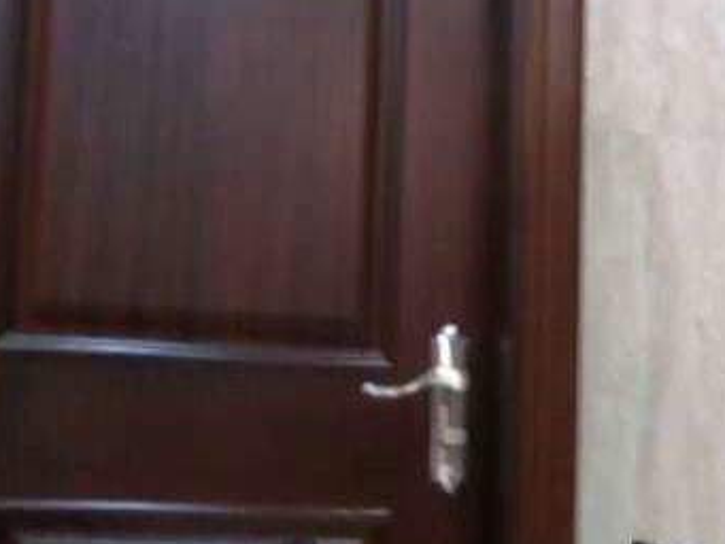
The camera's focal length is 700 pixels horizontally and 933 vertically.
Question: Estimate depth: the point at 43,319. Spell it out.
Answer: eighty-one centimetres

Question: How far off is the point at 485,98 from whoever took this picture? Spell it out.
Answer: eighty-four centimetres

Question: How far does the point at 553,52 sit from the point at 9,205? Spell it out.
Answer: sixty-one centimetres

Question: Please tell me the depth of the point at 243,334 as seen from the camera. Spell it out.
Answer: eighty-two centimetres

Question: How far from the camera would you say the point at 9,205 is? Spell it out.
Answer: eighty-two centimetres

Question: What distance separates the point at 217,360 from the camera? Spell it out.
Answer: eighty-one centimetres

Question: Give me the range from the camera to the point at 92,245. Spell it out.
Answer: eighty-two centimetres

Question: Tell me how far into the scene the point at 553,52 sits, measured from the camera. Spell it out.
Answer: seventy-four centimetres

